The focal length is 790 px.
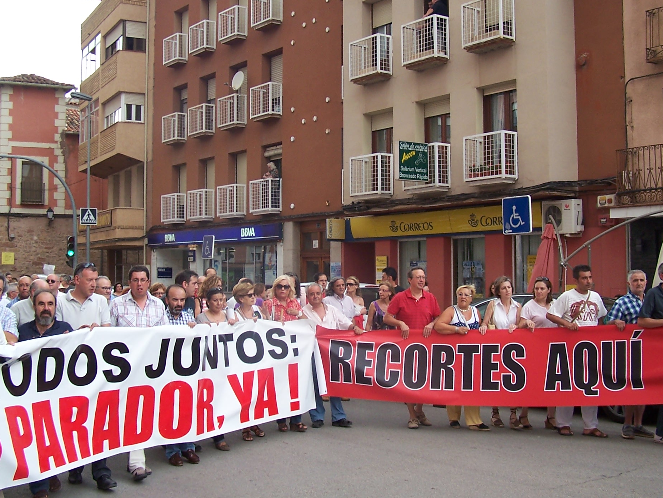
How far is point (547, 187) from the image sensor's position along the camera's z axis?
17833 millimetres

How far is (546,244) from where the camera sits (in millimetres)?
14361

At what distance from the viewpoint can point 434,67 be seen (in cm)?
2111

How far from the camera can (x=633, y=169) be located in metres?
16.8

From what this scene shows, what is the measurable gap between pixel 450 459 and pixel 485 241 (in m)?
13.0

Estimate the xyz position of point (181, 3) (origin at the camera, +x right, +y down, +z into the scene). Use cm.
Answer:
(-616, -1010, 3215)

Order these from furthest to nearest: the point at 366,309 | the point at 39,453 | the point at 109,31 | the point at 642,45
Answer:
the point at 109,31, the point at 642,45, the point at 366,309, the point at 39,453

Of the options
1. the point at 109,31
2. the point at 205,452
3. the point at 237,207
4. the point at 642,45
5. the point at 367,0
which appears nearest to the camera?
the point at 205,452

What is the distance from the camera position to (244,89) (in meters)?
28.6

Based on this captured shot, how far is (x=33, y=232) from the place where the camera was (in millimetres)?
43162

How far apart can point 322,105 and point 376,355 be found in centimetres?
1720

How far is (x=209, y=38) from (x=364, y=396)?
23805mm

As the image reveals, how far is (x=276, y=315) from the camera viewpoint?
9.22 m

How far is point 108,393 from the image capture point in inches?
271

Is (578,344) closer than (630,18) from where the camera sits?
Yes

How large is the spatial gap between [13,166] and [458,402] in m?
39.5

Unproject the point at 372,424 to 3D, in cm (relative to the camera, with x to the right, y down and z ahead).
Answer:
(48, 207, 931)

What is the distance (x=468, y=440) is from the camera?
8.31 meters

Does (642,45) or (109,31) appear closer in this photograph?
(642,45)

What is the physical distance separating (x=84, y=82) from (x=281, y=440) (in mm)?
34346

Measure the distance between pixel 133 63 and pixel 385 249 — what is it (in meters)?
17.1

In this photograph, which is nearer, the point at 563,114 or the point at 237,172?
the point at 563,114

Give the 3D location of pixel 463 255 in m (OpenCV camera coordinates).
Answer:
(3.53, 0.17, 21.03)
